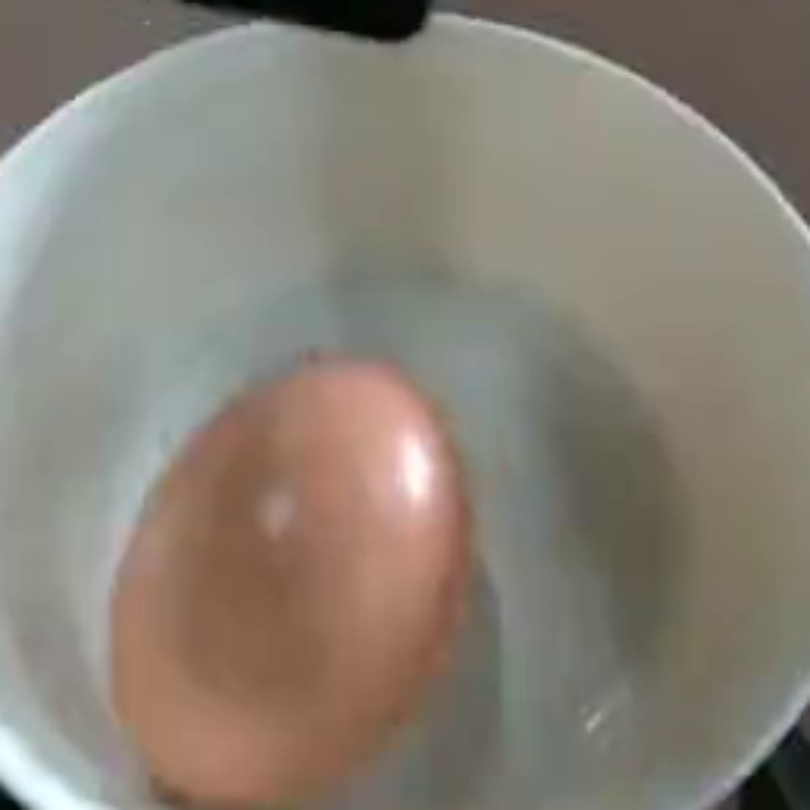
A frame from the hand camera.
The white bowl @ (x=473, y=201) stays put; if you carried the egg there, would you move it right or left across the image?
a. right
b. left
a.
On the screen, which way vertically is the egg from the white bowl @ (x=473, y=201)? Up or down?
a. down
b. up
a.
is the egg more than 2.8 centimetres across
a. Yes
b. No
a.
